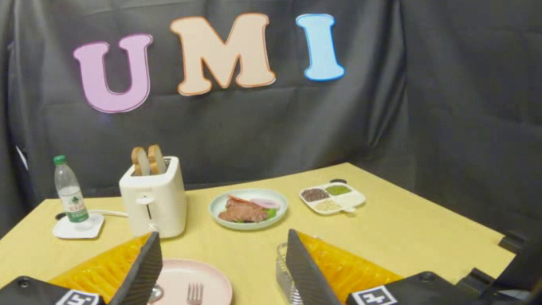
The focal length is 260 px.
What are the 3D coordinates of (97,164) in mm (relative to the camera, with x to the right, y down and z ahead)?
(-637, 64, 816)

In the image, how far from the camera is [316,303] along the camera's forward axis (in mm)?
92

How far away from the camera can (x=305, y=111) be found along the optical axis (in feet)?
3.232

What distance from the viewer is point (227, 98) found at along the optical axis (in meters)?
0.897

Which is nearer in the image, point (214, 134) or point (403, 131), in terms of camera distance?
point (214, 134)

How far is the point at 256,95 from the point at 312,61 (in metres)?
0.272

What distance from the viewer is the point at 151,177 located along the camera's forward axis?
1.708 ft

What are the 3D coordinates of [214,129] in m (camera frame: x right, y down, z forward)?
(-0.202, -0.094, 0.913)

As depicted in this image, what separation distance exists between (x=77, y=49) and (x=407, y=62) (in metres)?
1.364

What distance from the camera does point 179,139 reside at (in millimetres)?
888

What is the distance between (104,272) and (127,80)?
2.925 feet

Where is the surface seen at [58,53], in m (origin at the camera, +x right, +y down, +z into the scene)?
(-0.788, -0.422, 0.671)

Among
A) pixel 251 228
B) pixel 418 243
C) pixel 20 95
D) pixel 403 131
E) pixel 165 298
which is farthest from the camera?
pixel 403 131

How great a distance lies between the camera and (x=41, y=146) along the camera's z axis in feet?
2.358

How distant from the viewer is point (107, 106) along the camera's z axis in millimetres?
784

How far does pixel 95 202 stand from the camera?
0.708 m

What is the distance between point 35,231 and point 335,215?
0.832 meters

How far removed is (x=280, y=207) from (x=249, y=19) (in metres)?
0.747

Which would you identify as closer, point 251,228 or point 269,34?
point 251,228

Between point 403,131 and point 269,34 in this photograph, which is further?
point 403,131

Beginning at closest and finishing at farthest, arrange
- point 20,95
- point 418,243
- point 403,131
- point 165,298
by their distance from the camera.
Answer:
point 165,298 < point 418,243 < point 20,95 < point 403,131

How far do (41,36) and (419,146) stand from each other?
168.6 cm

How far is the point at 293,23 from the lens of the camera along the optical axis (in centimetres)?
88.5
